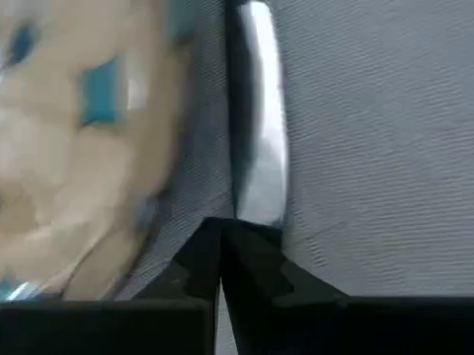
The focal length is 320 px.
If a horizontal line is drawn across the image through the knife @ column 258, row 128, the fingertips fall below it.
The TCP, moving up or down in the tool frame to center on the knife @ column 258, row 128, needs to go 0.034 metres up.
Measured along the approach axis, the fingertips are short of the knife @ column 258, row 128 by 0.007 metres.
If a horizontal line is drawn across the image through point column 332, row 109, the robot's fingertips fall below it.
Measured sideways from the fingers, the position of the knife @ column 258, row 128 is 0.011 metres to the right.
